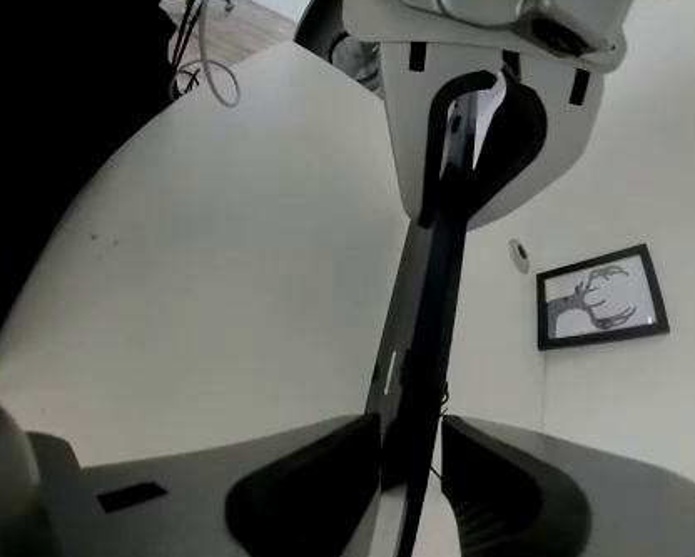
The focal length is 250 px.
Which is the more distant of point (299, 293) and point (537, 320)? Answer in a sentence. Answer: I think point (537, 320).
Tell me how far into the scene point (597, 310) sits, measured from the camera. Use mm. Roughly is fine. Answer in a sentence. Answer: Its depth is about 265 millimetres.
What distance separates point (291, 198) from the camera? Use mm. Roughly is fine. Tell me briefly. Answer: Looks like 222 millimetres.
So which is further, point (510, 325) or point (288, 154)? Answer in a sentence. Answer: It's point (510, 325).
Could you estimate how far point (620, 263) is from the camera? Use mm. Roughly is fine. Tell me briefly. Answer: About 256 millimetres from the camera.
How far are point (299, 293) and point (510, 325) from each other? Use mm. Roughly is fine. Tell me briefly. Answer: Approximately 301 millimetres.
